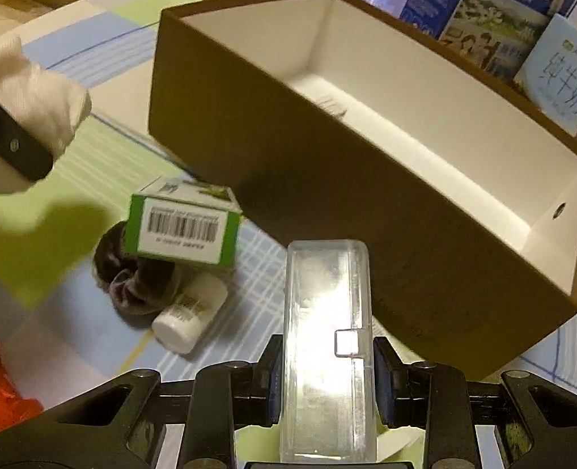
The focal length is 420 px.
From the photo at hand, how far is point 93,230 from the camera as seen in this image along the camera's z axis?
0.282 m

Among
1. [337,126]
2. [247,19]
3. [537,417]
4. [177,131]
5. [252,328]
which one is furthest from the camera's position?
[247,19]

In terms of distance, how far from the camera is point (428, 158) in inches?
17.77

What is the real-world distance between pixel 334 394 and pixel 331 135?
161mm

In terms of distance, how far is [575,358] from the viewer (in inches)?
12.72

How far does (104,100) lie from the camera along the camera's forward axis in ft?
1.234

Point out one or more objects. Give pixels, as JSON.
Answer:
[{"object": "seemingly half-hidden clear case", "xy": [327, 352]}]

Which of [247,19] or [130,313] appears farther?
[247,19]

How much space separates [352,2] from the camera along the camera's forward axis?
0.425 metres

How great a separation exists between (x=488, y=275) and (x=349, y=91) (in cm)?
33.7

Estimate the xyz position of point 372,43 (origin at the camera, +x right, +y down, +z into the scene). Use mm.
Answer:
(90, -215, 438)

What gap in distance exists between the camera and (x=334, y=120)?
0.231 metres

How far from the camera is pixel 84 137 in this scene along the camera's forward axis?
1.111 feet

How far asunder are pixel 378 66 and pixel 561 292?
342mm

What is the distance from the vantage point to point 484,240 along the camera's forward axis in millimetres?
208

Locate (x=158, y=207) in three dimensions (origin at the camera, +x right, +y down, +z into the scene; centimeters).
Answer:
(-6.3, -1.3, 19.8)

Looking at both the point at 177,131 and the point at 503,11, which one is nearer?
the point at 177,131

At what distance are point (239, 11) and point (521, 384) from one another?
1.191 ft
